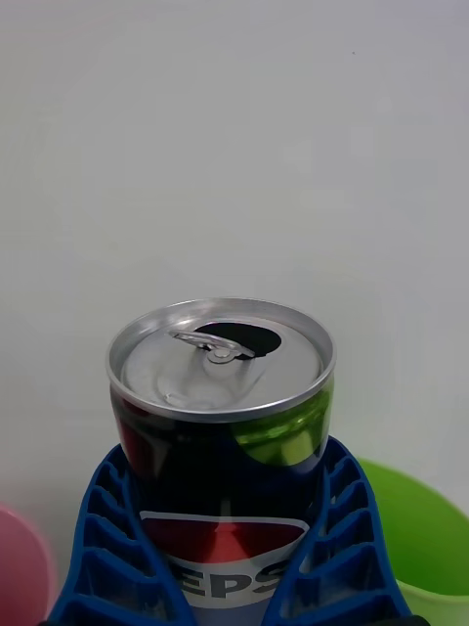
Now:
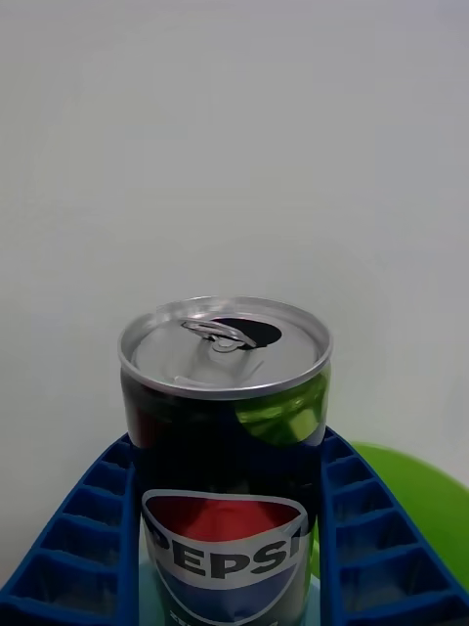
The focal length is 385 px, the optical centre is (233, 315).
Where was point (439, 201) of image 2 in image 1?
[453, 254]
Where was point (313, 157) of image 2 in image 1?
[353, 209]
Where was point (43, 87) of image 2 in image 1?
[154, 136]
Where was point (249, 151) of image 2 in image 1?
[303, 199]
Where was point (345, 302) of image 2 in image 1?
[366, 332]
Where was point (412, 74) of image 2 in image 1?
[439, 151]
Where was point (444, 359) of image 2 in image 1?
[446, 393]
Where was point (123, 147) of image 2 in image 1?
[207, 187]
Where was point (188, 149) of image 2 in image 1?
[256, 193]
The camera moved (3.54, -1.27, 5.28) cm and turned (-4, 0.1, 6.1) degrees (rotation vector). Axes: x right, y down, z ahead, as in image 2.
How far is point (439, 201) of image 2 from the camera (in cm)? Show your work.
Same point in image 1: (453, 254)
Lens distortion: small
Corrected for the turn = (453, 254) rotated by (4, -0.1, -6.1) degrees = (446, 203)
Disparity in x = 446 - 439 = 7 px, too small to triangulate
Depth ≈ 34.0 cm
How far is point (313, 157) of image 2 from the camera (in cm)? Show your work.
Same point in image 1: (353, 209)
Lens distortion: small
Corrected for the turn = (353, 209) rotated by (4, -0.1, -6.1) degrees = (341, 167)
Disparity in x = 341 - 313 = 28 px
Pixels from centre = 341 - 233 = 108 px
Depth = (focal length × move right - pixels from centre × move ahead) / disparity = (385 × 3.54 - 108 × 5.28) / 28 = (1362.9 - 570.24) / 28 = 792.66 / 28 = 28.3 cm
